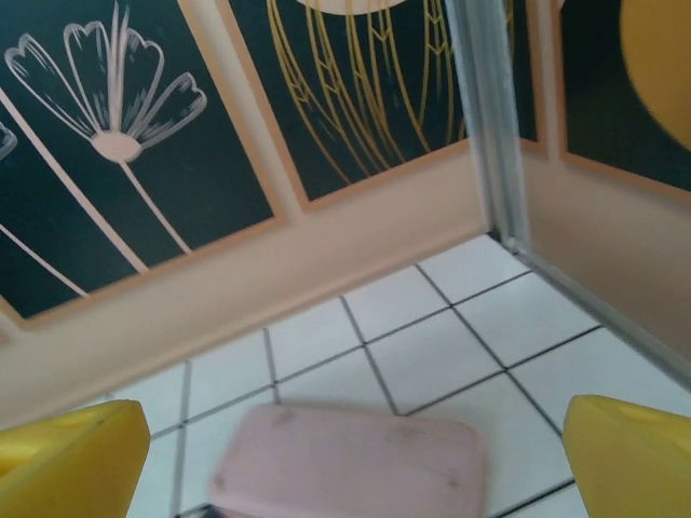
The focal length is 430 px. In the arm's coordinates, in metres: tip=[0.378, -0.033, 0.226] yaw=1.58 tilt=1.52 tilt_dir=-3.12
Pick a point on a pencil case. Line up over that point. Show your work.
Pencil case: at (351, 473)
Going straight down, the gripper lands: below the image
Gap right in the image ≈ -0.057 m
Gap up in the image ≈ 0.123 m
Image right, in the arm's axes = (cos(yaw), sin(yaw)) = (cos(1.58), sin(1.58)) = (-0.009, 1.000)
Image up, in the arm's axes = (-sin(yaw), cos(yaw)) = (-1.000, -0.009)
Move = gap right * image right + gap up * image up = -0.057 * (-0.009, 1.000) + 0.123 * (-1.000, -0.009) = (-0.122, -0.058) m
Goal = tip + move = (0.378, -0.033) + (-0.122, -0.058) = (0.256, -0.091) m
Length of the move = sqrt((-0.122)^2 + (-0.058)^2) = 0.135 m
Lined up to begin with (within 0.02 m)? 0.135 >= 0.02, so no
